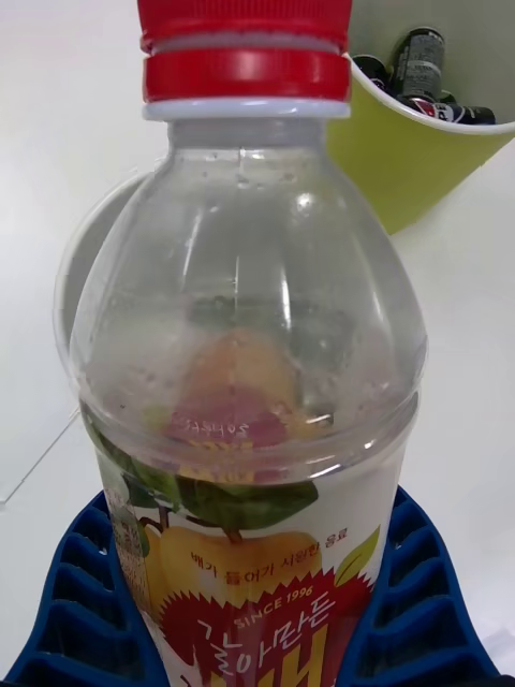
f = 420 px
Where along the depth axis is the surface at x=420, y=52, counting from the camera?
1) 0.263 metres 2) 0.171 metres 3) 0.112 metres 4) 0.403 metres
4
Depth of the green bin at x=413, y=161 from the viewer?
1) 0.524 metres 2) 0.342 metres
2
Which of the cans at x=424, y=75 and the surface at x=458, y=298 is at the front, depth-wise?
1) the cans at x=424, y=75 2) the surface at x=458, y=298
1
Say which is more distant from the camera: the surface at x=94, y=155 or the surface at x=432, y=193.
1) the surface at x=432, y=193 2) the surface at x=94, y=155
2
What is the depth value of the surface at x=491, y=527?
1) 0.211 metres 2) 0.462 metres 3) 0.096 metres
2
